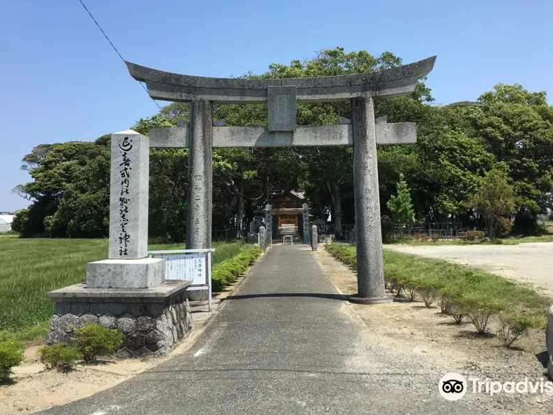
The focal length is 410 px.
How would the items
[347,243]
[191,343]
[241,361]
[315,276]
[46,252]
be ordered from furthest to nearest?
[347,243], [46,252], [315,276], [191,343], [241,361]

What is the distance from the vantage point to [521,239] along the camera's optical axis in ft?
108

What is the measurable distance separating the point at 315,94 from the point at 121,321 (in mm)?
6176

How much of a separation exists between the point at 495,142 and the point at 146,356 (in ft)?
126

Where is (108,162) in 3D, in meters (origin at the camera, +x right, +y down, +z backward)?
(-14.96, -4.04, -36.61)

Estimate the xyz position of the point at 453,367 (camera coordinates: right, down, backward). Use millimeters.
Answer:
(2057, 1856, -4734)

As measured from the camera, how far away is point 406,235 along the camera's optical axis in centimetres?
3752

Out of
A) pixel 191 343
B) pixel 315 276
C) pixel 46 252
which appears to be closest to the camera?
pixel 191 343

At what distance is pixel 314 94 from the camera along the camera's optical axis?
9.13 metres

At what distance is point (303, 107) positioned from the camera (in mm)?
29189

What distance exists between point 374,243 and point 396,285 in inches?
59.9

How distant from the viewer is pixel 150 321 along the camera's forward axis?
5523mm

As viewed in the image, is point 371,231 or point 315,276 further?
point 315,276

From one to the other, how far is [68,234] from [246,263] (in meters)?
35.7

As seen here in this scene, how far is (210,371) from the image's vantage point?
184 inches

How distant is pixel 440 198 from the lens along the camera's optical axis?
1338 inches

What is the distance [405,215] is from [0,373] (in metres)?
30.9

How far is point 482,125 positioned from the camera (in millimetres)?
36965

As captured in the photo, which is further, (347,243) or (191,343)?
(347,243)

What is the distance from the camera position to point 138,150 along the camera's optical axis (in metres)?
6.35

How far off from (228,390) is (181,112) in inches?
1410

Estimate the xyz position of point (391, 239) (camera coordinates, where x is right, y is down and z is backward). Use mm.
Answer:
(10067, 2805, -35847)

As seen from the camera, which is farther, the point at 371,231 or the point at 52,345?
the point at 371,231
